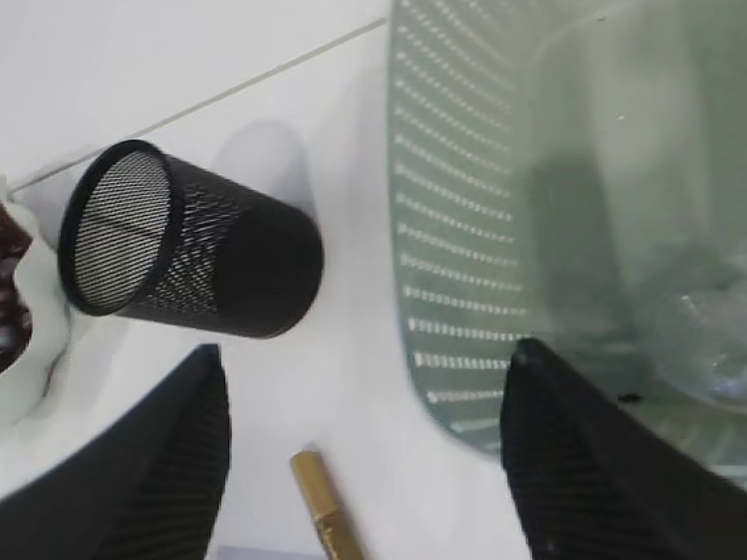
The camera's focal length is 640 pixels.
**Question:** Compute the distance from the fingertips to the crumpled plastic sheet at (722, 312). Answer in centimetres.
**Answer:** Around 16.9 cm.

